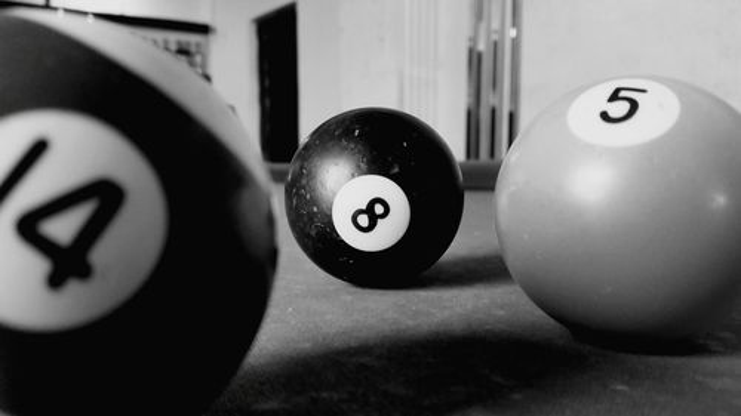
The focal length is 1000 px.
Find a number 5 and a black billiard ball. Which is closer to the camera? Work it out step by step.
Number 5: pixel (626, 99), depth ≈ 23.6 cm
Black billiard ball: pixel (374, 197), depth ≈ 28.7 cm
Comparison: 23.6 < 28.7
Answer: number 5
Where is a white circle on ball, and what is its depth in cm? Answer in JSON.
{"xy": [624, 113], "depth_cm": 23.3}
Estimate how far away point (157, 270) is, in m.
0.183
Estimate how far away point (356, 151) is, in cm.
29.2
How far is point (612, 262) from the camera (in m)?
0.226
